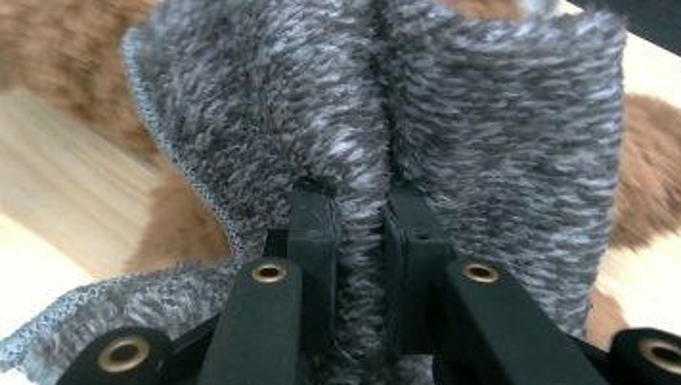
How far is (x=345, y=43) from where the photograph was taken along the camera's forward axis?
85 mm

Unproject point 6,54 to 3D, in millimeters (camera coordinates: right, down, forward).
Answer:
(-131, -54, 152)

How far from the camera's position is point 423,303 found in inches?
3.12

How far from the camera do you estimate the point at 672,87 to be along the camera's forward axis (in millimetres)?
318

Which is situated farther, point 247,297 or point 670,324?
point 670,324

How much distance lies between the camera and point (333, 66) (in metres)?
0.08

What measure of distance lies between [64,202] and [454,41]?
0.638 feet

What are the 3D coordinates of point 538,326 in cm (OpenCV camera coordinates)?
(2.7, 1.8, 5.9)

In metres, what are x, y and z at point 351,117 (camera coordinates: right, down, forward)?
(0.002, -0.016, 0.087)

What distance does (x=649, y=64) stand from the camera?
0.33m

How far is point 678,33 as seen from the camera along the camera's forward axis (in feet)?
4.84

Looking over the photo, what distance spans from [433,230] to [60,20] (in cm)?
16.6

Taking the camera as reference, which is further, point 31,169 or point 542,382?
point 31,169

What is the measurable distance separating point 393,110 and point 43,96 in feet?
0.53

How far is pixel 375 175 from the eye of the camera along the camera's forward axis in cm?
8.9

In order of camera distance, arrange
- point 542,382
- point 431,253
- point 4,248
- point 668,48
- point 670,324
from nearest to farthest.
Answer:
point 542,382 < point 431,253 < point 4,248 < point 670,324 < point 668,48

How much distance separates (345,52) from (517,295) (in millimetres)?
55

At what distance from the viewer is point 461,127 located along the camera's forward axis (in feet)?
0.28

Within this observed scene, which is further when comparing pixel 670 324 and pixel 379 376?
pixel 670 324

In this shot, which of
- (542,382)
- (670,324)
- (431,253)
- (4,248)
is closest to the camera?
(542,382)

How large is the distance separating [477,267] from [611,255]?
20.7 centimetres

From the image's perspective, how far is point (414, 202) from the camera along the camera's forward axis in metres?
0.09
